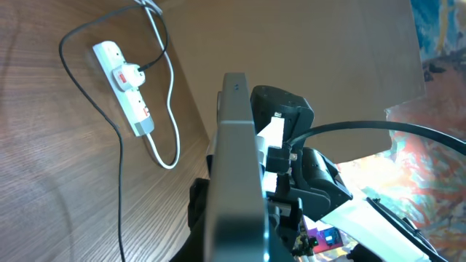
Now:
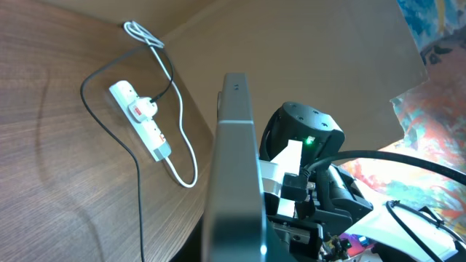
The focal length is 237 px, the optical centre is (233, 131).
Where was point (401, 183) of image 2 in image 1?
[374, 191]
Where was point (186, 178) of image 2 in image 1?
[167, 159]
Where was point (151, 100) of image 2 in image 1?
[139, 69]
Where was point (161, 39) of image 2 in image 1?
[159, 5]
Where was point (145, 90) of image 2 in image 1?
[134, 57]
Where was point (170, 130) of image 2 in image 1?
[156, 105]
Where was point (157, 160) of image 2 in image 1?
[137, 135]
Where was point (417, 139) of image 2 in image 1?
[397, 151]
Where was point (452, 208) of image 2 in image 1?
[415, 220]
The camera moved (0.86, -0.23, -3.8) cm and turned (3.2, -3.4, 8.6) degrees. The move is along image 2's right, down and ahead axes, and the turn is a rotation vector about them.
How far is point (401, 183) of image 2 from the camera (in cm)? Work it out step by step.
Same point in image 1: (374, 191)
Lens distortion: small
With the camera's turn undone = (374, 191) rotated by (-3.2, 3.4, -8.6) degrees = (405, 184)
Parallax in x = 405 - 401 = 4 px, too small to triangulate
Depth by eye: about 240.1 cm
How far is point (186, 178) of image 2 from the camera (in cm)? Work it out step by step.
Same point in image 1: (167, 159)
Lens distortion: small
With the camera's turn undone = (167, 159) rotated by (-3.2, 3.4, -8.6) degrees = (187, 180)
Parallax in y = 180 - 178 = 2 px, too small to triangulate
Depth by eye: about 64.6 cm
